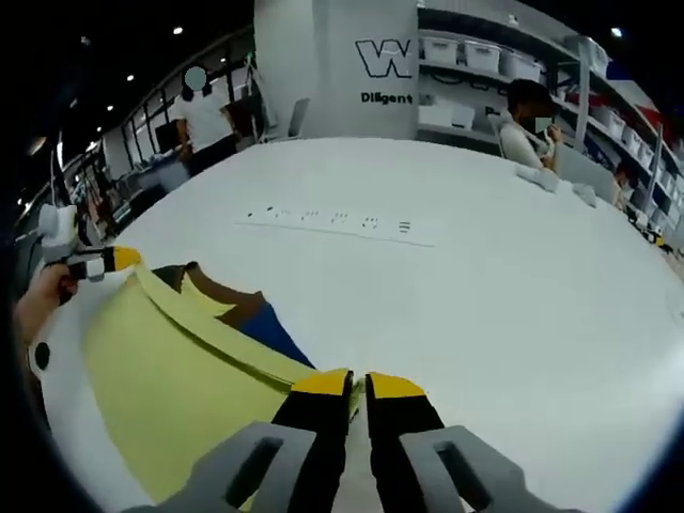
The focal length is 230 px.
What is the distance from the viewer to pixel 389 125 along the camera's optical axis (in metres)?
1.973

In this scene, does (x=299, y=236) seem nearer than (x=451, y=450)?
No

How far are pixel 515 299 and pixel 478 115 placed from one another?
2.389 m

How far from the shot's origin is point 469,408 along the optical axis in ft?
0.382

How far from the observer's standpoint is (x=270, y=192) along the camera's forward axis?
378 mm

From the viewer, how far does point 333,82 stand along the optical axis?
173.7cm

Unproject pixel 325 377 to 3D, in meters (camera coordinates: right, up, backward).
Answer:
(-0.014, -0.052, -0.097)

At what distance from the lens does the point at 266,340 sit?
0.515 ft

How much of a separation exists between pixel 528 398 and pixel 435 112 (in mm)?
1876

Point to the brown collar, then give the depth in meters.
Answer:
[244, 304], 0.184 meters

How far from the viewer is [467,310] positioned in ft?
0.582

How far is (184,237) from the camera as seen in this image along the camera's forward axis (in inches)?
11.42

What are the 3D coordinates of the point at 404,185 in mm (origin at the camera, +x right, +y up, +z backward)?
(88, 145, -373)

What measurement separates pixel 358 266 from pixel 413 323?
81 mm

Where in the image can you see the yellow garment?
[160, 374]

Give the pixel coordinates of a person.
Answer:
[529,123]

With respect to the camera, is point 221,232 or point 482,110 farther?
point 482,110

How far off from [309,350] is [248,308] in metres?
0.068

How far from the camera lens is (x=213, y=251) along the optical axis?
0.255m

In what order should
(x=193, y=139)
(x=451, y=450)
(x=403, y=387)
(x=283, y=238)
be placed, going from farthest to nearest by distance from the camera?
(x=193, y=139) > (x=283, y=238) > (x=403, y=387) > (x=451, y=450)
